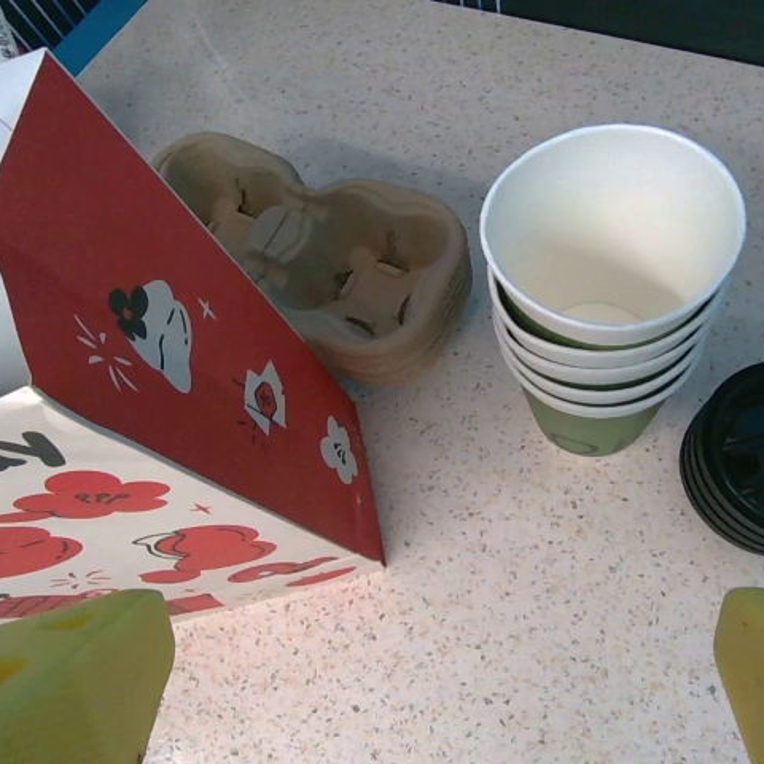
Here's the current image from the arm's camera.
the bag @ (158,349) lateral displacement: 8.5 cm to the left
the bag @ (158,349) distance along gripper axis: 10.6 cm
